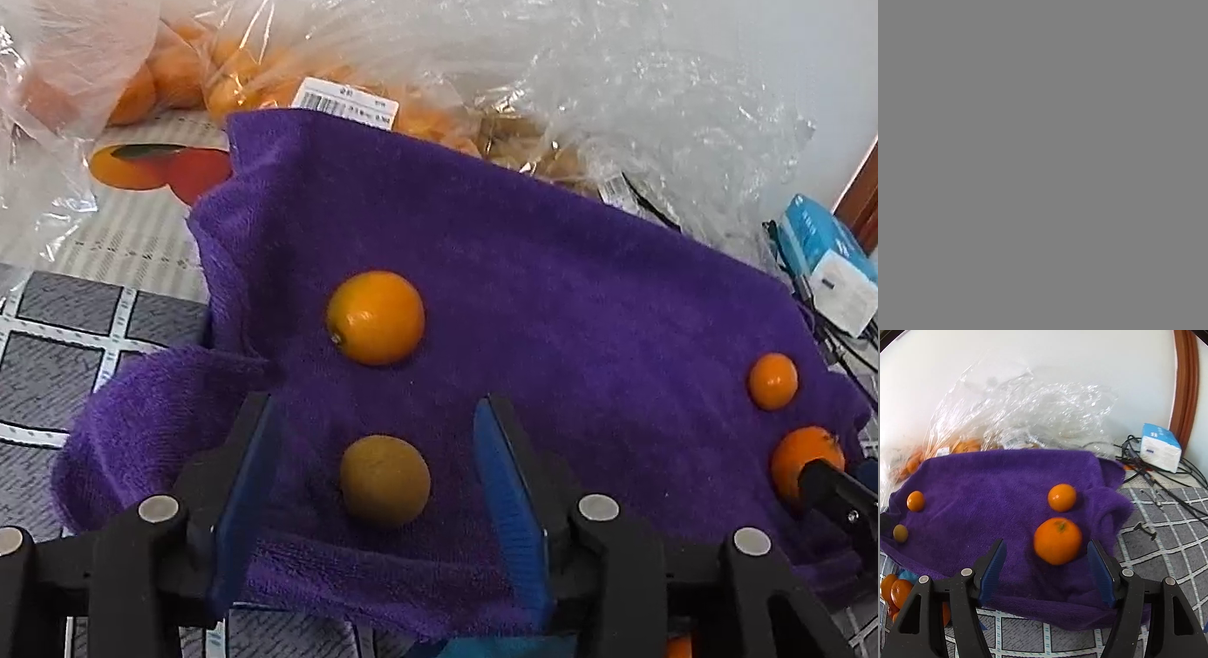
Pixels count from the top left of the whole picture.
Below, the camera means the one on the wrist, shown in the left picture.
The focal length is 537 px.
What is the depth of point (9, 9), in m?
0.192
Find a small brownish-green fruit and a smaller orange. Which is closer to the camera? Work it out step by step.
Small brownish-green fruit: pixel (383, 481), depth ≈ 13.8 cm
Smaller orange: pixel (773, 381), depth ≈ 22.7 cm
Comparison: 13.8 < 22.7
Answer: small brownish-green fruit
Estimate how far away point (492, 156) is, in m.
0.309
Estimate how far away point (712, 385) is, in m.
0.238
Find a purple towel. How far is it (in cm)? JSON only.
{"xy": [562, 301], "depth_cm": 25.3}
